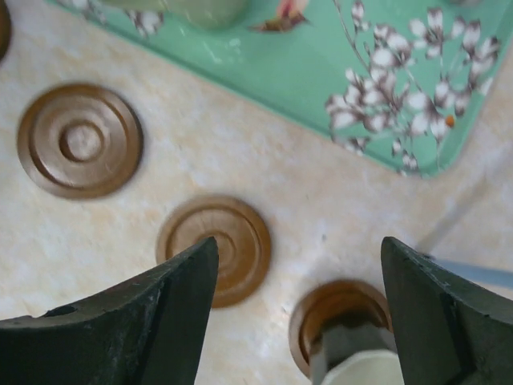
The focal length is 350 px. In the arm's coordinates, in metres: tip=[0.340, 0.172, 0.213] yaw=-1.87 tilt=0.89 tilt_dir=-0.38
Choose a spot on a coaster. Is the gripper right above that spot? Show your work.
Coaster: at (80, 136)
Where the gripper would land: (284, 218)
Offset right in the picture ≈ -0.192 m
Offset up in the picture ≈ 0.078 m
Picture right, in the arm's axes = (cos(yaw), sin(yaw)) = (cos(-1.87), sin(-1.87)) = (-0.295, -0.956)
Picture up, in the arm's axes = (-sin(yaw), cos(yaw)) = (0.956, -0.295)
Move = offset right · picture right + offset up · picture up = -0.192 · (-0.295, -0.956) + 0.078 · (0.956, -0.295) = (0.131, 0.161) m
Target = tip + move = (0.340, 0.172) + (0.131, 0.161) = (0.471, 0.333) m
Length of the move = √(0.131² + 0.161²) = 0.208 m
Lined up (within 0.02 m)? 0.208 ≥ 0.02, so no
